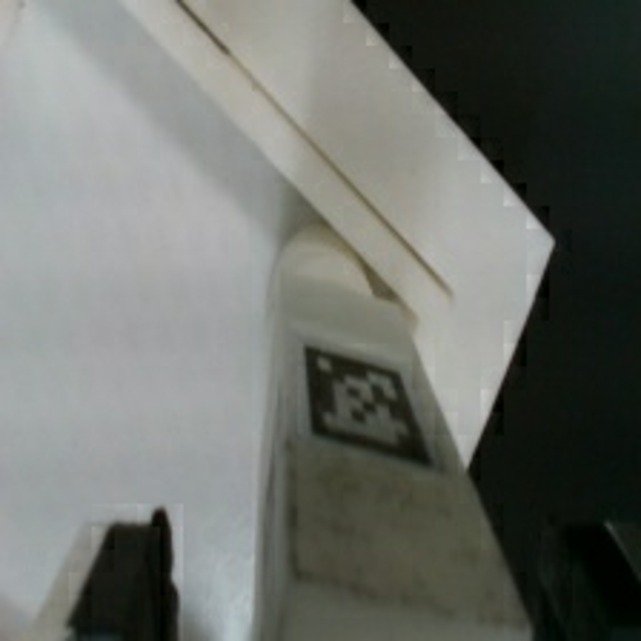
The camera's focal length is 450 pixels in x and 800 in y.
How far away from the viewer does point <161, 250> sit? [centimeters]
14.0
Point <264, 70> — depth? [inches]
4.3
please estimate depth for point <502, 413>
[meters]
0.160
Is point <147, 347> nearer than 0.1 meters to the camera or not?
no
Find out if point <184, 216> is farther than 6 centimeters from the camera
yes
